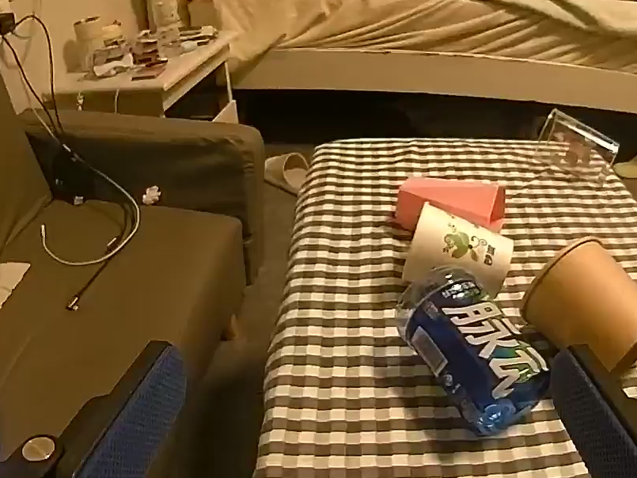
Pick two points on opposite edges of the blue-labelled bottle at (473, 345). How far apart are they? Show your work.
Actual size ≈ 6.0 cm
Edge pixels: (434, 375), (507, 320)
Size in pixels = √((507 - 434)² + (375 - 320)²) = 91 px
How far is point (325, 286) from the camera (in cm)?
42.0
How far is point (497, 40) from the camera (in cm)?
140.8
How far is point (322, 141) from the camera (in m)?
1.767
